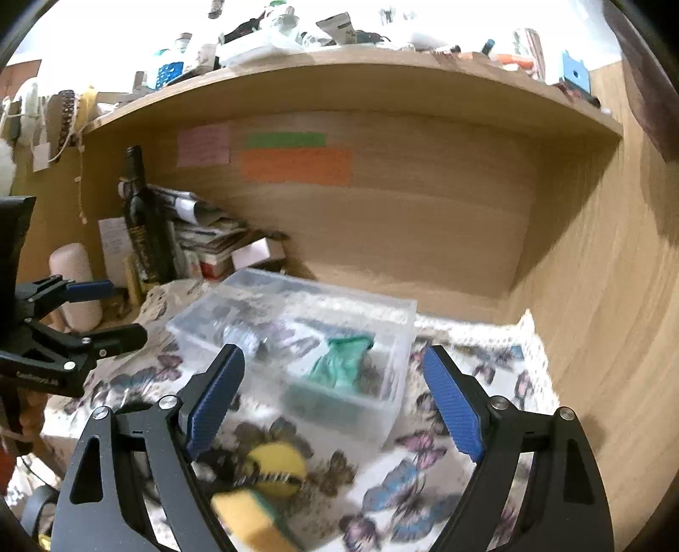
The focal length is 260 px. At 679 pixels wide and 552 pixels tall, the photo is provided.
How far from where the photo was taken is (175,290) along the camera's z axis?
360 mm

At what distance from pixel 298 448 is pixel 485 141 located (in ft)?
1.587

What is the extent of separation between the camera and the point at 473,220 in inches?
15.07

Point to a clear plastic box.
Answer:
[399, 336]

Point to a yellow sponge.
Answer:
(251,514)

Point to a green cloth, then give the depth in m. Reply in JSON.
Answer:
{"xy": [342, 361], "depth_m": 0.274}

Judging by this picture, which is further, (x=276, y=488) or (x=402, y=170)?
(x=402, y=170)

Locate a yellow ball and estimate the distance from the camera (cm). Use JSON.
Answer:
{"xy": [278, 463], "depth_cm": 16.8}

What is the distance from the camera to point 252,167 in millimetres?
439

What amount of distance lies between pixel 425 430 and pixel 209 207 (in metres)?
0.489

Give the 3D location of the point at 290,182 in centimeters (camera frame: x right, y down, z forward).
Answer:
(-7.6, -17.5, 43.6)

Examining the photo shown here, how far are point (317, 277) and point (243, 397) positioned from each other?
0.935ft

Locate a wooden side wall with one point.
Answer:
[594, 297]

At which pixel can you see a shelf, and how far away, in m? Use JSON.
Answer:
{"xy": [340, 72], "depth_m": 0.185}

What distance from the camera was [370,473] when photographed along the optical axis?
0.190 metres

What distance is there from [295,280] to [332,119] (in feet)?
0.885

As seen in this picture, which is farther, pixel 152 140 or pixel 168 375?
pixel 152 140

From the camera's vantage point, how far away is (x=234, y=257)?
1.421 feet

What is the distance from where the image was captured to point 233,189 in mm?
465

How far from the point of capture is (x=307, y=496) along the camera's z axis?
0.166 metres

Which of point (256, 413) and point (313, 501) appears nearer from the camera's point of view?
point (313, 501)

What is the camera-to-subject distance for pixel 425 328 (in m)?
0.378

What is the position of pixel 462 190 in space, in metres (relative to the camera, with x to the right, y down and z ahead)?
(0.210, -0.148, 0.368)
